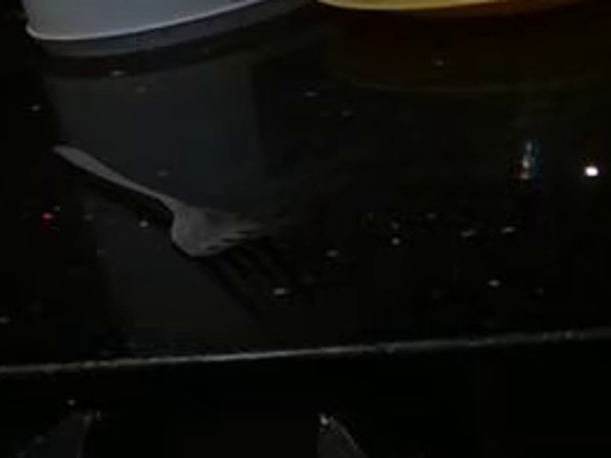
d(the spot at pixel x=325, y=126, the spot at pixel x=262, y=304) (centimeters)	13.4
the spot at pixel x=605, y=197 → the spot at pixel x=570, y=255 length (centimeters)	3.4
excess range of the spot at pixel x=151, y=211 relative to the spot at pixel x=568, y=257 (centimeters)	7.5
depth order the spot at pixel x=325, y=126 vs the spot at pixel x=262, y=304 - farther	spot at pixel x=325, y=126
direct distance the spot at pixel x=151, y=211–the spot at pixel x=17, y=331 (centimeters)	8.0
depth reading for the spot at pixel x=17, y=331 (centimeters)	26.3
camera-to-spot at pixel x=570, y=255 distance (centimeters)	25.4
